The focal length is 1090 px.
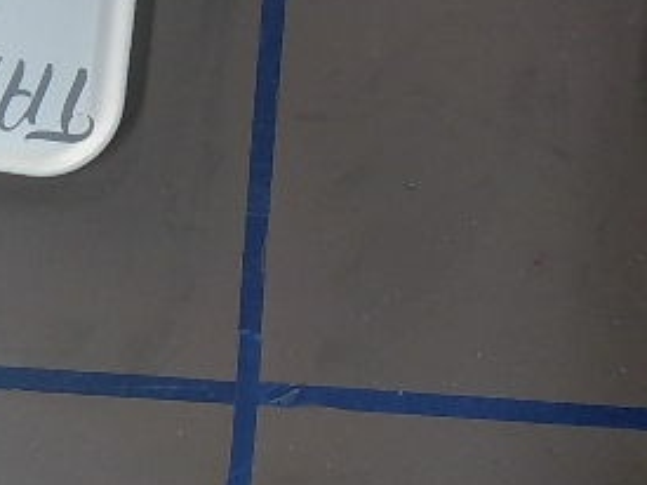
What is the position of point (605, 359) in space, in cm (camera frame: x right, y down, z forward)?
(12.5, 5.2, 48.6)

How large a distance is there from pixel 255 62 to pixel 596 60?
0.489 ft

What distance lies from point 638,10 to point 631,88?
0.034m

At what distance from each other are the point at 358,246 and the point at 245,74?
0.087 metres

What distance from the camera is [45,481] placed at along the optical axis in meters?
0.454

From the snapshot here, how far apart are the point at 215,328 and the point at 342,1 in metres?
0.149

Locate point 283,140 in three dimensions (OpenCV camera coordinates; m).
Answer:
(-0.017, -0.043, 0.469)

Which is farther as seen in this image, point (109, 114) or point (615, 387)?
point (615, 387)

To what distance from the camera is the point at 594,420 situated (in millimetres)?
485

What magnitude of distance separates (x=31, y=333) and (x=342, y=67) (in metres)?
0.174

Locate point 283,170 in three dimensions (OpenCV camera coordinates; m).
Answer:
(-0.017, -0.030, 0.469)

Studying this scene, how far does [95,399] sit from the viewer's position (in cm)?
45.8

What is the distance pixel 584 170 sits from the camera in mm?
486

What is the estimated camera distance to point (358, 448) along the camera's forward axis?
1.547 ft

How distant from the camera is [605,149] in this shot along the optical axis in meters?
0.487

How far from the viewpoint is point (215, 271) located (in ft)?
1.525

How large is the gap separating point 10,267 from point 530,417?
0.771 ft

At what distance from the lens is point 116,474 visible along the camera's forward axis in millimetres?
458

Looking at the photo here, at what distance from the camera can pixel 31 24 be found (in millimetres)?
455
